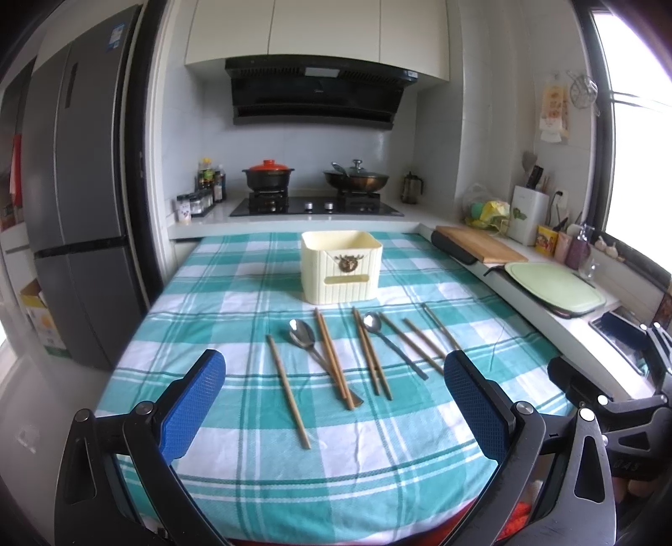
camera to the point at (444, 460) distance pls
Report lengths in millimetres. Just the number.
238
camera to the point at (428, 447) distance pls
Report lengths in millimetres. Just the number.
259
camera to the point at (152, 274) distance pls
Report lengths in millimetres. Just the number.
855
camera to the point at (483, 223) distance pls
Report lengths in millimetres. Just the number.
996
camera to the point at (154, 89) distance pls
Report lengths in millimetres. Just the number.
553
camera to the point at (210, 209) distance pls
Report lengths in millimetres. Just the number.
1104
